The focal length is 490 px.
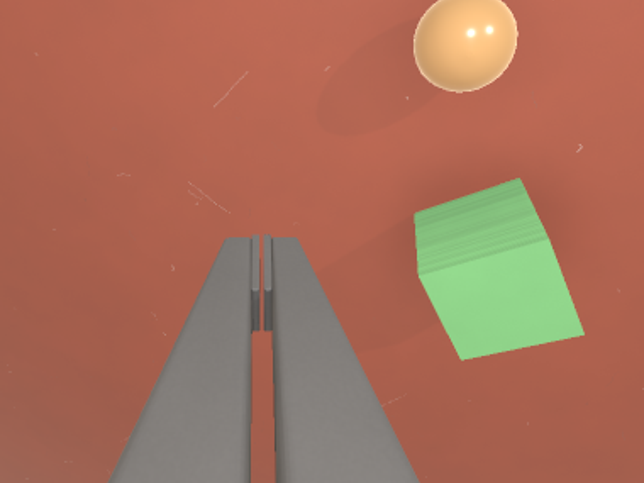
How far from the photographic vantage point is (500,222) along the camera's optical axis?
9.87 inches

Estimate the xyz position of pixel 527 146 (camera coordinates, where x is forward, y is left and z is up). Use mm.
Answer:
(264, -105, 51)

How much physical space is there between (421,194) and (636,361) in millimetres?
178

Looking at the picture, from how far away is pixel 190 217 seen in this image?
1.038 feet

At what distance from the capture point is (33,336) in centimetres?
40.7

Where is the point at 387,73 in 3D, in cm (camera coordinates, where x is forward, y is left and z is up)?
(25.0, -3.2, 8.7)

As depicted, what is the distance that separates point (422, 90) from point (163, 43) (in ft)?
0.461

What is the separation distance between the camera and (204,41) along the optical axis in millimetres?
250

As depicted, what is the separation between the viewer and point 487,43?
198 millimetres

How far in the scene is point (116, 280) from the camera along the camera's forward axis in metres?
0.357

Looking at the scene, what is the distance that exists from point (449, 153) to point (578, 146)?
62mm

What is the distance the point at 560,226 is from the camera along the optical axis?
0.288 meters

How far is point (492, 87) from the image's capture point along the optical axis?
24.9 cm

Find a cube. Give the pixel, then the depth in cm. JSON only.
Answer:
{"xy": [494, 273], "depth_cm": 24.0}

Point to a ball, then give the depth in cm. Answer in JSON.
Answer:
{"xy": [465, 41], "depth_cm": 19.8}
